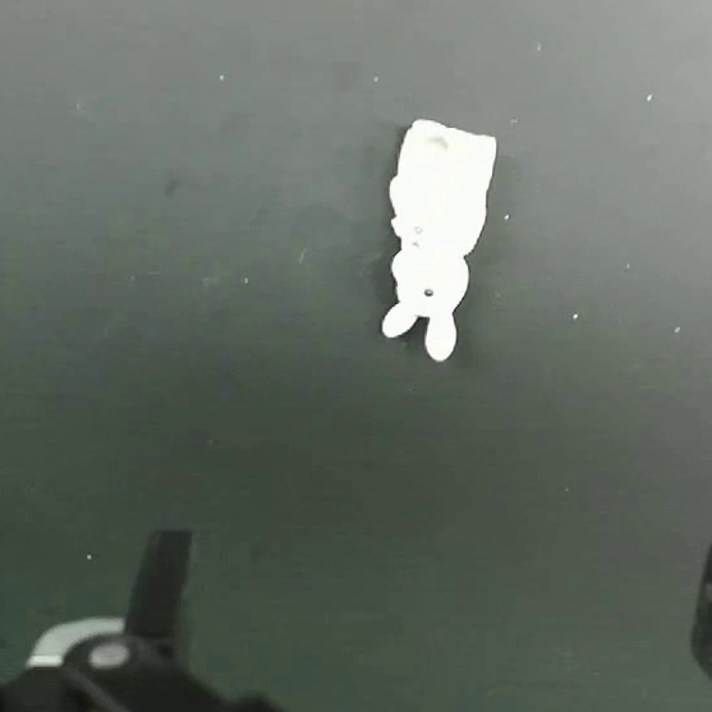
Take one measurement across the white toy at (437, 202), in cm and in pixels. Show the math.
True span ~ 9.1 cm
Endpoints: (405, 331), (456, 127)
Span in pixels = sqrt((456 - 405)**2 + (331 - 127)**2) = 210 px
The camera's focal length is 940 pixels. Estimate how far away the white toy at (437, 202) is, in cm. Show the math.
Depth = focal length * true span / span in pixels = 940 * 9.1 / 210 = 40.7 cm
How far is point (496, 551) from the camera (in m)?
0.49
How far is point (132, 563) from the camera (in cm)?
52.0
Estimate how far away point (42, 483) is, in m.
0.50
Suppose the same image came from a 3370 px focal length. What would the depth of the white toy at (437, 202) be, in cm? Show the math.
Depth = focal length * true span / span in pixels = 3370 * 9.1 / 210 = 146.0 cm
